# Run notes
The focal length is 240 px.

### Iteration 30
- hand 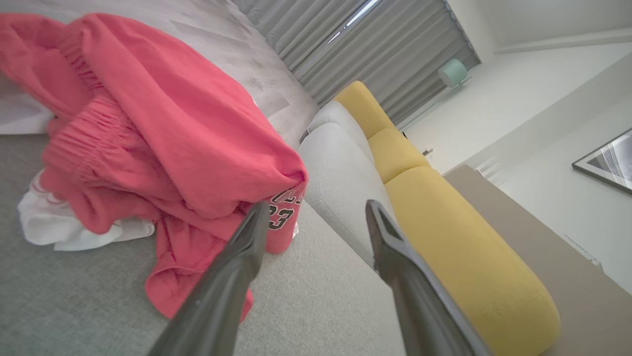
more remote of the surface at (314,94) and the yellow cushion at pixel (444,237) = the surface at (314,94)
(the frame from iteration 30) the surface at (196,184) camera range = 0.13 m

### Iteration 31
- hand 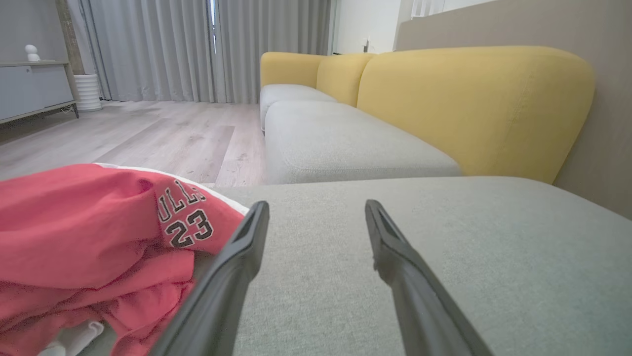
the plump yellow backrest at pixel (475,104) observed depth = 0.73 m
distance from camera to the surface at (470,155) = 0.75 m
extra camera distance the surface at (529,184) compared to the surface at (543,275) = 0.29 m
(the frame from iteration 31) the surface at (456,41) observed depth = 1.19 m
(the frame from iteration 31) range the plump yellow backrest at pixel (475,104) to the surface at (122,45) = 3.78 m

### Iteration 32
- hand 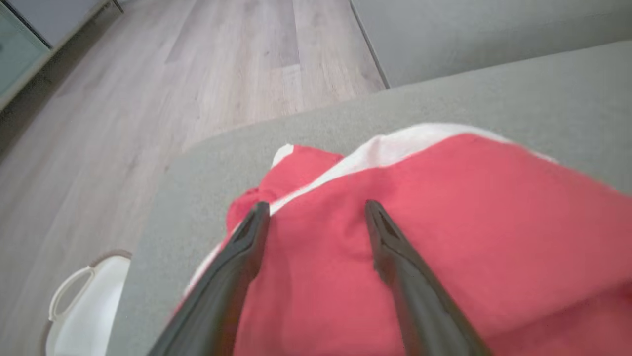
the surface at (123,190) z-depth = 0.78 m
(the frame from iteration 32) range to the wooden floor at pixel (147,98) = 1.03 m

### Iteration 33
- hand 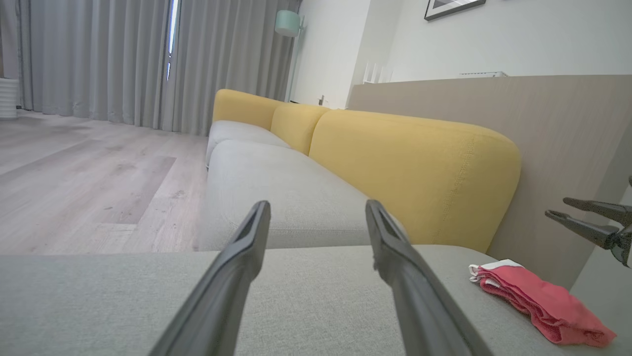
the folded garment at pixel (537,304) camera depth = 0.32 m
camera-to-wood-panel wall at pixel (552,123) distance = 0.72 m
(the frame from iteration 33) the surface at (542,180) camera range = 0.73 m
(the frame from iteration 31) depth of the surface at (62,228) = 0.14 m
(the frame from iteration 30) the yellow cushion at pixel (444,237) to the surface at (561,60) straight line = 2.15 m
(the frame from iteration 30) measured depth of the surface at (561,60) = 1.88 m
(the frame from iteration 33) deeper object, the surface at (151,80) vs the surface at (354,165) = the surface at (151,80)
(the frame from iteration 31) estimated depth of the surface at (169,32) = 2.85 m
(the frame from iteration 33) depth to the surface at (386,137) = 0.95 m
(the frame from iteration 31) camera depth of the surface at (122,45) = 2.78 m
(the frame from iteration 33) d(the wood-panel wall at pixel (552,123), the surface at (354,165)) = 0.69 m
